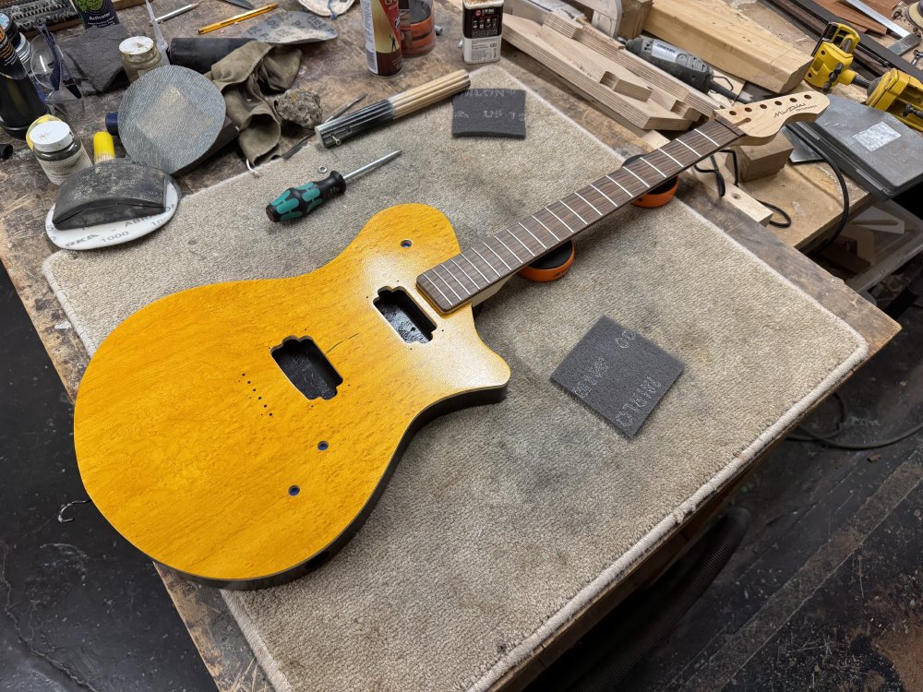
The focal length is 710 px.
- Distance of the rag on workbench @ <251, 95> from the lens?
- 102 cm.
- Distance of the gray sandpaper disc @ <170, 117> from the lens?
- 95 cm.
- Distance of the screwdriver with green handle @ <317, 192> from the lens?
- 92 cm.
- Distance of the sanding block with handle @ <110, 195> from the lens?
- 87 cm.
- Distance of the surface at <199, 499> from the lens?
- 65 cm.
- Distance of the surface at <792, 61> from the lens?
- 106 cm.
